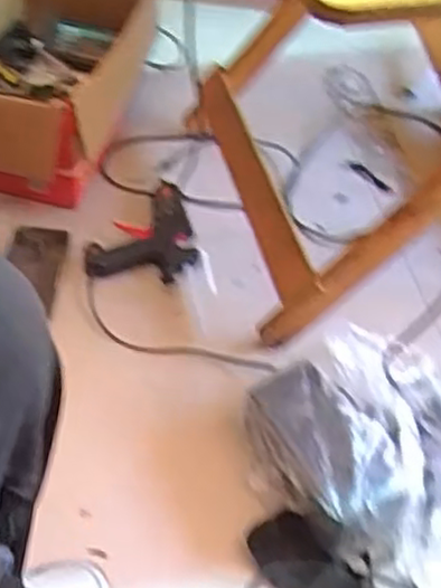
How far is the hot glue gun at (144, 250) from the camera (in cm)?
114.1
